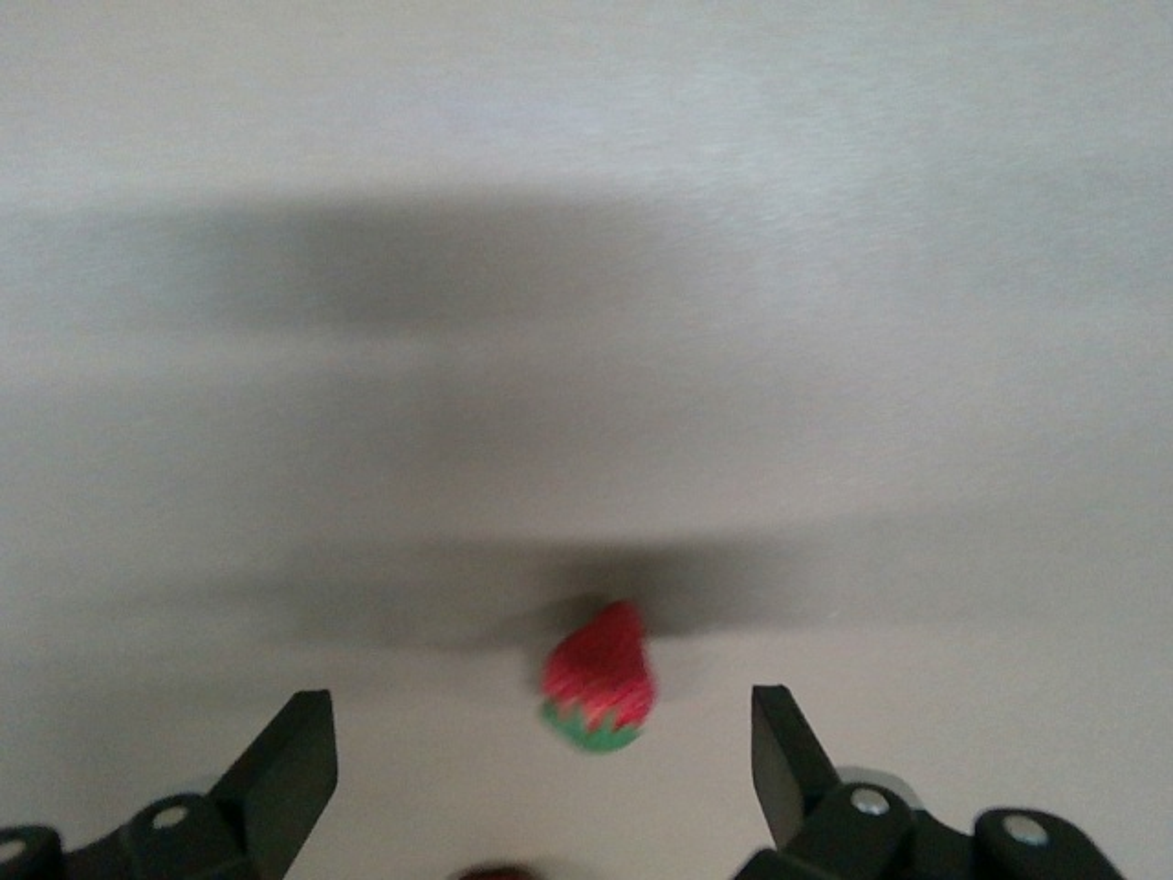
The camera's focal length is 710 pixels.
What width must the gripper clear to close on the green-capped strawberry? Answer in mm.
29

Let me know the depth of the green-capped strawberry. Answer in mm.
183

